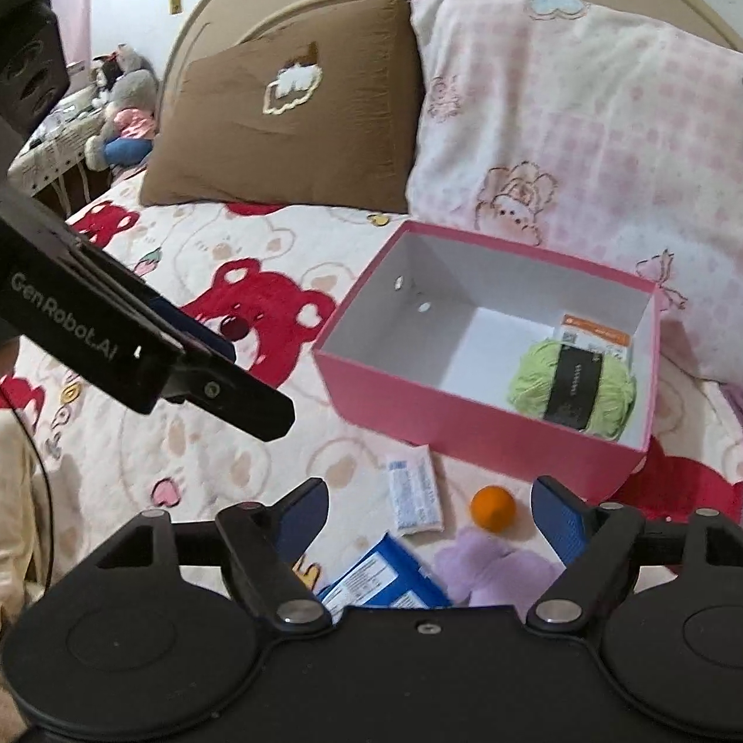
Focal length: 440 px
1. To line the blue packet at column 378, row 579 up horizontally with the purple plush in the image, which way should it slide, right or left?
right
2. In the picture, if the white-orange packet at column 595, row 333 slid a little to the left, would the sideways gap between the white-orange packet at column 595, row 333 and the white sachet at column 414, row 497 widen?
no
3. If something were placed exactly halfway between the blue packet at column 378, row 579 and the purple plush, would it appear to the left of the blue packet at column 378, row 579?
no
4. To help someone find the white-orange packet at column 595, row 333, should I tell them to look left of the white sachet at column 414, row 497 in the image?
no
